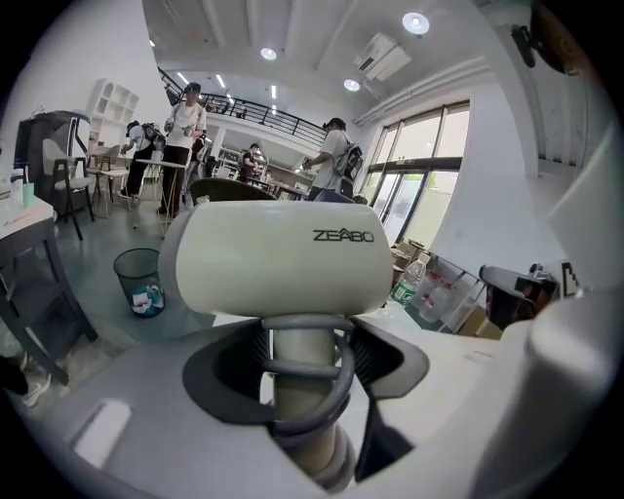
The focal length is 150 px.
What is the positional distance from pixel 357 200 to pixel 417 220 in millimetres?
2017

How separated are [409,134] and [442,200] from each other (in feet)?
8.942

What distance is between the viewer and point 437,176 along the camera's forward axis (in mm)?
2481

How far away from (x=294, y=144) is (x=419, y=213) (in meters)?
5.030

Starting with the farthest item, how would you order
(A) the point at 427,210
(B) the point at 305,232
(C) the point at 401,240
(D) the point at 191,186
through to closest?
(C) the point at 401,240 → (A) the point at 427,210 → (D) the point at 191,186 → (B) the point at 305,232

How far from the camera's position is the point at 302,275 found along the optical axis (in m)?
0.063

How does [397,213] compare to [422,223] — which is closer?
[422,223]

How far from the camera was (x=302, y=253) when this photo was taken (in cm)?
6.4

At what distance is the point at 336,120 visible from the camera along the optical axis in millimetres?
1469

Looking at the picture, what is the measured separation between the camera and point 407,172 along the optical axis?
3.297 metres

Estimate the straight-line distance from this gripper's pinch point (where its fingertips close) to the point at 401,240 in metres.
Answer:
3.782

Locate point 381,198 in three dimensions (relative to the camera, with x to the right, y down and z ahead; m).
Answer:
(2.238, -1.500, 4.112)

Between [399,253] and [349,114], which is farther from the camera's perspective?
[349,114]

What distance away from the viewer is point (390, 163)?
12.646ft

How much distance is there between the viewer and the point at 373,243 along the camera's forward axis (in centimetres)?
6.9

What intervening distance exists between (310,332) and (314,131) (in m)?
6.979

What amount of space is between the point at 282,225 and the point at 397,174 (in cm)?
487.8

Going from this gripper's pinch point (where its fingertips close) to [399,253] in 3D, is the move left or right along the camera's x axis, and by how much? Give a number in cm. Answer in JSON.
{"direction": "right", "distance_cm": 143.8}

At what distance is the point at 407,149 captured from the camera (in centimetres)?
337.6

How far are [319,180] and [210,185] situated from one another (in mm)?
1312

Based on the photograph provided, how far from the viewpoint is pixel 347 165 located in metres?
1.497

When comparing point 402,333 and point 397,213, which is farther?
point 397,213

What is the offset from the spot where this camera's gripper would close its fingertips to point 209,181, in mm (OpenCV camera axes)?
(-439, -338, 428)

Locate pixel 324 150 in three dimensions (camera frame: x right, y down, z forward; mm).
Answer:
(170, -1054, 1429)

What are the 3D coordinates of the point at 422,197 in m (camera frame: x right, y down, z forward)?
(2.636, -1.155, 2.807)

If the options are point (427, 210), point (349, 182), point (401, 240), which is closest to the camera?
point (349, 182)

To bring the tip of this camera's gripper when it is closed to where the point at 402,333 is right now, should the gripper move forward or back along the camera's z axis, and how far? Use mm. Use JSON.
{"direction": "forward", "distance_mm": 252}
